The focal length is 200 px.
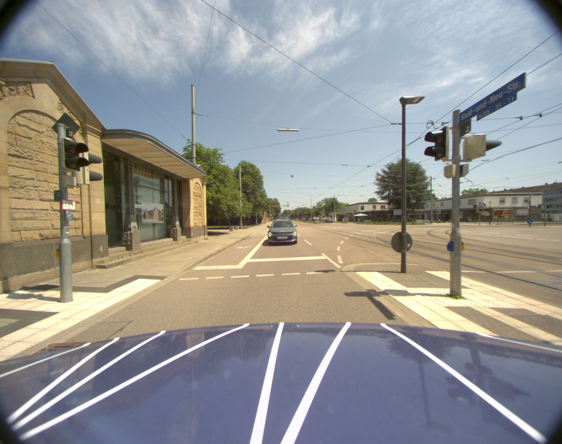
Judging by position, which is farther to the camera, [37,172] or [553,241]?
[553,241]

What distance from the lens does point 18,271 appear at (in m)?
4.34

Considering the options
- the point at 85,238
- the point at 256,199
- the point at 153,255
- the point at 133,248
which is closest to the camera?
the point at 85,238

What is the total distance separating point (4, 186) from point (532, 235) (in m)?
27.5

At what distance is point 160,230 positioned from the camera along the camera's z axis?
35.4 ft

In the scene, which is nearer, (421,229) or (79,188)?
(79,188)

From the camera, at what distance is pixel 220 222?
45691mm

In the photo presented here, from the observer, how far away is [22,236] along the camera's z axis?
14.7 ft

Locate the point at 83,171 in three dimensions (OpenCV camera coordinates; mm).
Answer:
(-3803, -1006, 3787)

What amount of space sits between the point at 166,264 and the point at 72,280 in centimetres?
246

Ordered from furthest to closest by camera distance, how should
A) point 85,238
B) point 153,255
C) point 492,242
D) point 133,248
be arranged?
point 492,242 → point 153,255 → point 133,248 → point 85,238

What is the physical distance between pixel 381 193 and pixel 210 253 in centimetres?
5850

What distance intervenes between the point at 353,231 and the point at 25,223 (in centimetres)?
2094

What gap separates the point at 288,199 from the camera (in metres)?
59.9

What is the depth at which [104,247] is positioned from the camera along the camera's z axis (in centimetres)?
636

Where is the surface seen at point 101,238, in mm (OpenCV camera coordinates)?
(-5779, 444, 6308)

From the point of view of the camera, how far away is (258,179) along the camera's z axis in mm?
44280

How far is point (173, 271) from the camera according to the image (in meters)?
6.63

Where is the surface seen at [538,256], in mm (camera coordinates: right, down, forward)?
(9968, 1260, 7660)

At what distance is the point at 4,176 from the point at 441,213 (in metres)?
82.7

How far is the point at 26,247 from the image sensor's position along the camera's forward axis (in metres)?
4.52

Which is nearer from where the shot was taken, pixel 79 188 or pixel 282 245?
pixel 79 188

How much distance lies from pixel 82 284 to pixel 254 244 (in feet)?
31.3
